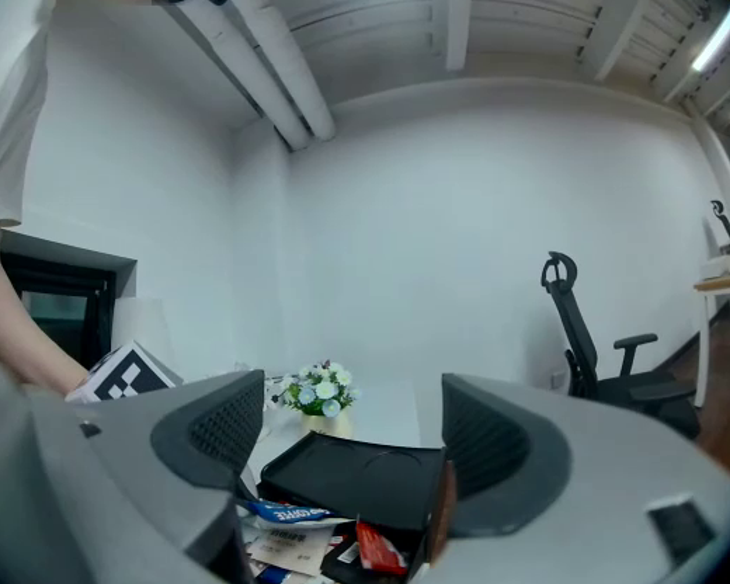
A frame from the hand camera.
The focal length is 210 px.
[request] Is point (308, 205) farther from the camera than point (167, 268)? Answer yes or no.
[reply] Yes
[request] Determine whether point (403, 239) is located at a distance greater than 50 cm from the camera. Answer yes or no.
[reply] Yes
[request] Give the 3D distance separating point (282, 250) and point (455, 264). Use centimeters. Answer in a sentence.
[reply] Between point (282, 250) and point (455, 264), the distance is 101.9 cm.
[request] Say how far point (403, 239) is from point (440, 333). Use centimeters. Answer in a sentence.
[reply] The segment joining point (403, 239) and point (440, 333) has a length of 58.2 cm.
[request] Work out how far point (167, 268) is from point (301, 111). Use centimeters. Answer in a sentence.
[reply] Measured point to point, point (167, 268) and point (301, 111) are 129.2 cm apart.
[request] In this picture, how far from the camera is point (455, 264), in centimeters? Answer in a sentence.
[reply] The estimated depth of point (455, 264) from the camera is 115.8 cm.
[request] What distance is point (301, 111) from the camera at, in centimeters? Answer in a sentence.
[reply] The range from the camera to point (301, 111) is 110.6 cm.
